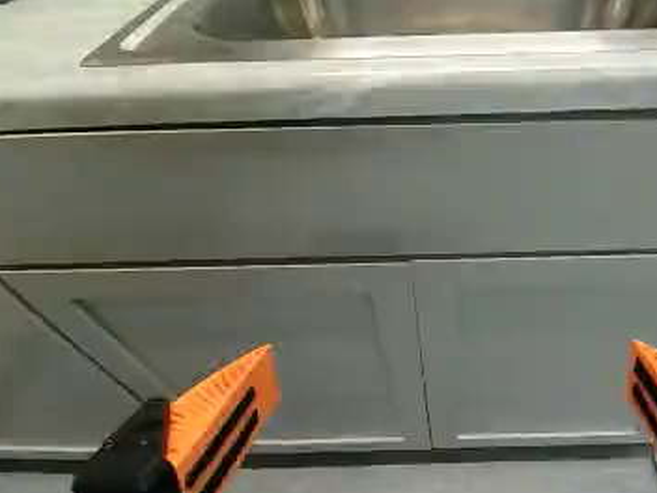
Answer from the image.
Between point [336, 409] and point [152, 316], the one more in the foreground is point [152, 316].
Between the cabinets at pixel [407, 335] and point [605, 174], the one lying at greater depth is the cabinets at pixel [407, 335].
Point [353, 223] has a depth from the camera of forty-five centimetres.
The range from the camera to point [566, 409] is seventy-two centimetres.
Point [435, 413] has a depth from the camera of seventy-nine centimetres.
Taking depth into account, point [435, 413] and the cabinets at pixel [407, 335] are twenty-seven centimetres apart.
